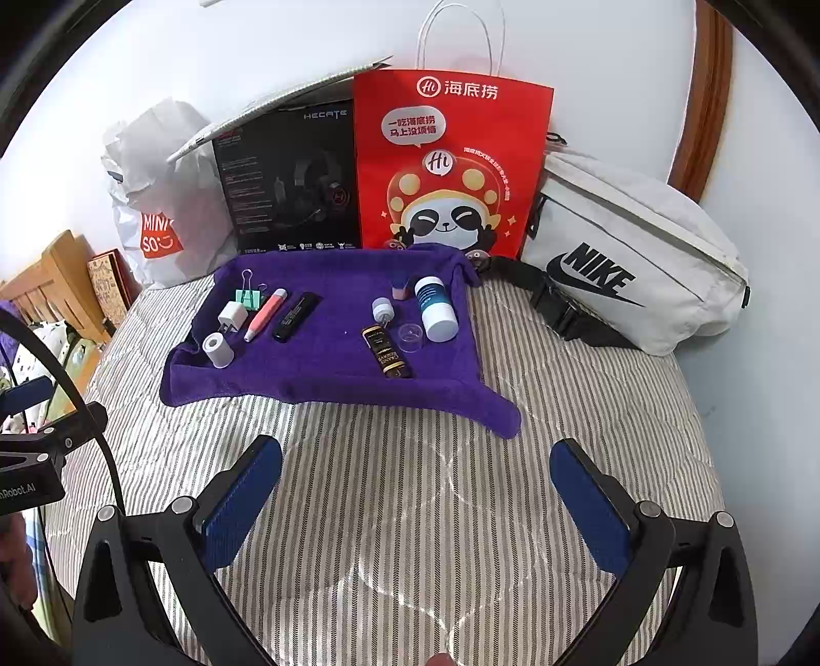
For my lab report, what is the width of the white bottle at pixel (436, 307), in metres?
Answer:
0.034 m
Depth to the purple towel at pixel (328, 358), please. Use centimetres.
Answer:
33.0 cm
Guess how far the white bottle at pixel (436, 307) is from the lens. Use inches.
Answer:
13.2 in
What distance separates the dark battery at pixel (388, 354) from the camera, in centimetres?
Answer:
32.4 cm
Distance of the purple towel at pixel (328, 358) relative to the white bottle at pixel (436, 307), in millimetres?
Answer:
128 mm
